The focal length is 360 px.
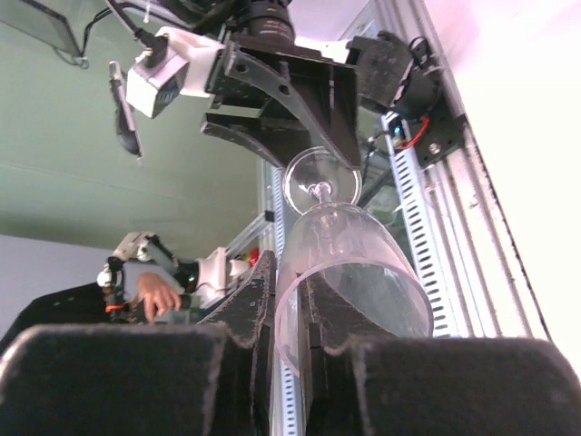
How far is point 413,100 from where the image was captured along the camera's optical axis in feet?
1.561

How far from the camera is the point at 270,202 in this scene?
90.9 cm

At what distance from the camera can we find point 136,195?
1635mm

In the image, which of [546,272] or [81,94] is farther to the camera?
[81,94]

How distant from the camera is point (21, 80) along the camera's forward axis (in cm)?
104.9

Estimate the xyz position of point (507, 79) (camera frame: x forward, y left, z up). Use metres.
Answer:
(0.421, -0.256, 0.166)

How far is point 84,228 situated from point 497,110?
6.182ft

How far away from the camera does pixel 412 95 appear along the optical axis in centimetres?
47.1

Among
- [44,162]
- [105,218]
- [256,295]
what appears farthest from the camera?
[105,218]

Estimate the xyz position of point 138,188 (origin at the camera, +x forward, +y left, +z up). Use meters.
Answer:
(1.601, 0.703, 0.133)

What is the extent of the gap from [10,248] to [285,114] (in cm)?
190.6

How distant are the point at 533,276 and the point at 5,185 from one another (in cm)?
181.6

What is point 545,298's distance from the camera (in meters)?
0.344

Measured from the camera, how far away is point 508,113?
0.412m

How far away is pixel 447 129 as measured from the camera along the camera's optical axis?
1.541ft

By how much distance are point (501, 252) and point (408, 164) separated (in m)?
0.193

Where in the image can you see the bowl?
[363, 263]

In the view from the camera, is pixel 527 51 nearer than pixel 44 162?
Yes
